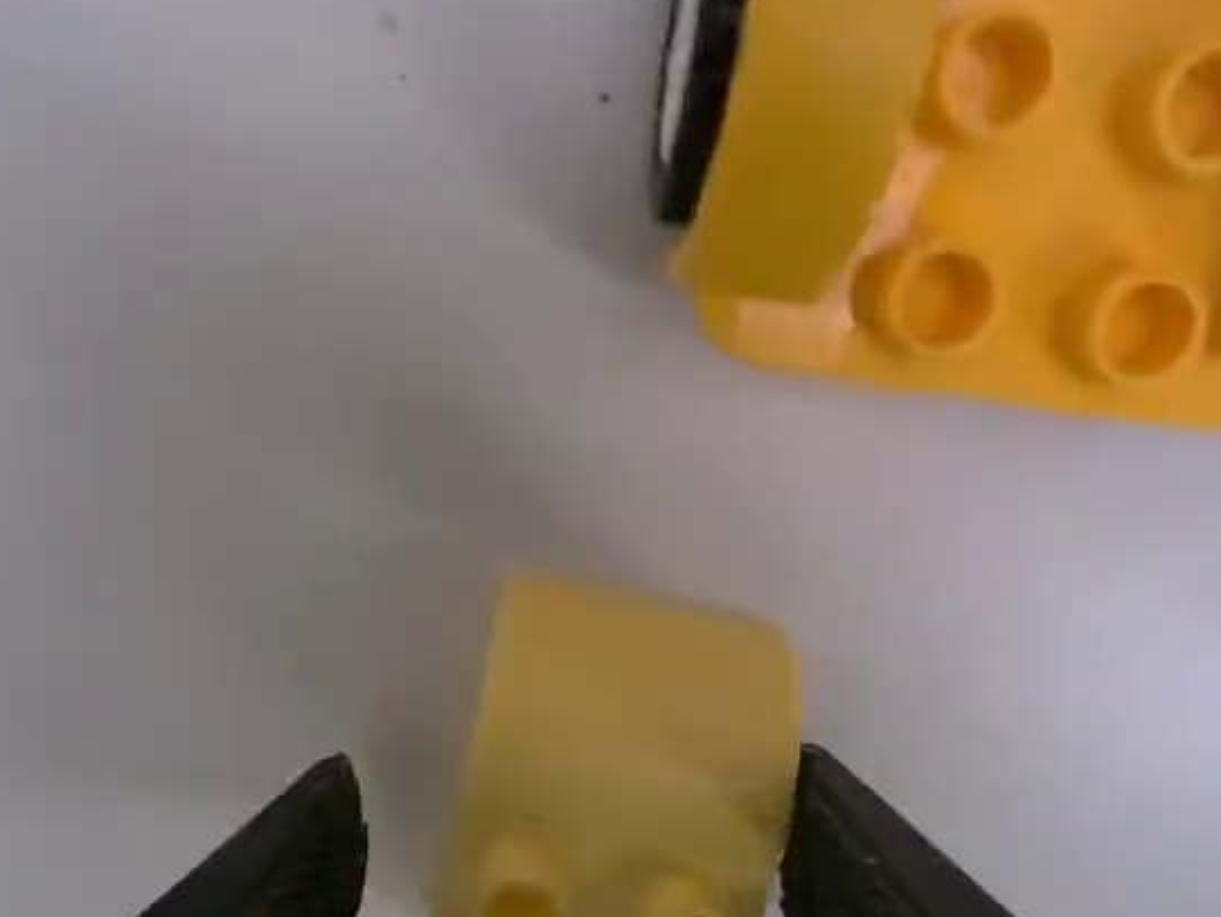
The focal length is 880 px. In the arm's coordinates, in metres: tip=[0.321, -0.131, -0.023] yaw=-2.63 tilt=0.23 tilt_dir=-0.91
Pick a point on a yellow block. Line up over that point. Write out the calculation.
Yellow block: at (618, 837)
Where the gripper would land: (573, 798)
Offset right in the picture ~ 0.004 m
Offset up in the picture ~ 0.006 m (as if seen from straight overhead; perspective puts the point's pixel below the landing spot)
Picture right, in the arm's axes = (cos(yaw), sin(yaw)) = (cos(-2.63), sin(-2.63)) = (-0.872, -0.490)
Picture up, in the arm's axes = (-sin(yaw), cos(yaw)) = (0.490, -0.872)
Move = offset right * picture right + offset up * picture up = 0.004 * (-0.872, -0.490) + 0.006 * (0.490, -0.872) = (-0.001, -0.007) m
Goal = tip + move = (0.321, -0.131) + (-0.001, -0.007) = (0.320, -0.138) m
Length of the move = sqrt((-0.001)**2 + (-0.007)**2) = 0.007 m
Lined up to begin with (within 0.02 m)? 0.007 < 0.02, so yes
